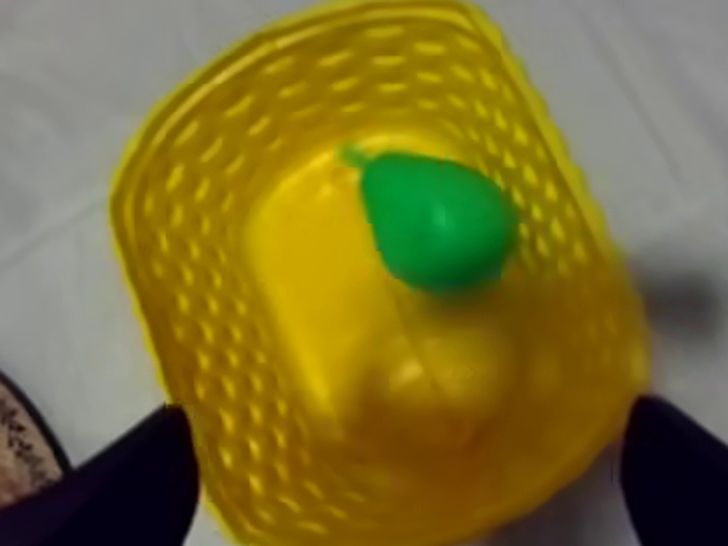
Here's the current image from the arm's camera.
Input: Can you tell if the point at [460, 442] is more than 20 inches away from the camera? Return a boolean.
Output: False
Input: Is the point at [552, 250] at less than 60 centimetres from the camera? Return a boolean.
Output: True
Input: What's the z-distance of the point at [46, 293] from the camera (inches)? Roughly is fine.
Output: The z-distance from the camera to the point at [46, 293] is 16 inches.
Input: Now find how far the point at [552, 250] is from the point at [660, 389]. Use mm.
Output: The point at [552, 250] lies at a distance from the point at [660, 389] of about 92 millimetres.
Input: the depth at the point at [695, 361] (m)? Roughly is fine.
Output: In camera coordinates, the point at [695, 361] has a depth of 0.30 metres.
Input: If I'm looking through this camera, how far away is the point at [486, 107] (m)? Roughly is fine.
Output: Along the camera's viewing axis, the point at [486, 107] is 0.29 metres out.
